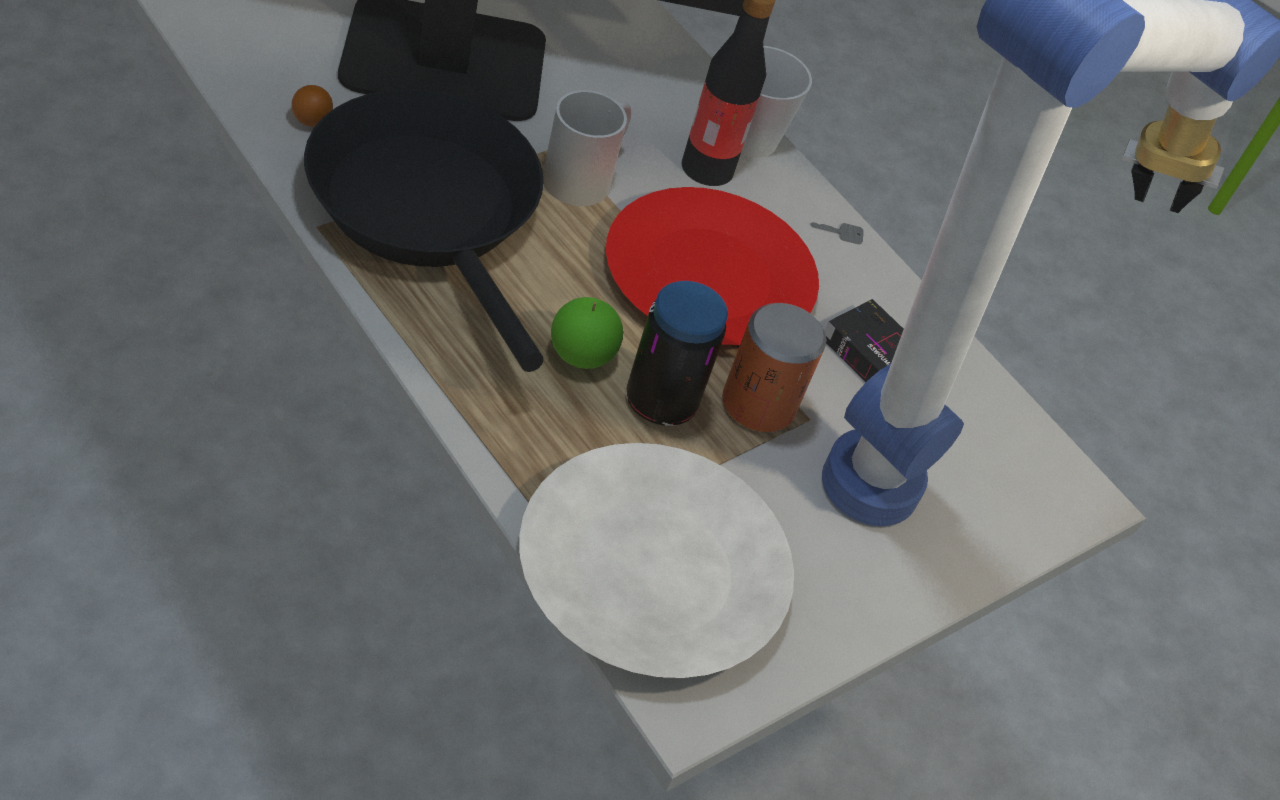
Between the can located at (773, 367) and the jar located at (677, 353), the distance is 0.09 m.
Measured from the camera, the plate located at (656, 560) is 1.37 m away.
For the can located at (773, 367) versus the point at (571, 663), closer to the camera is the can located at (773, 367).
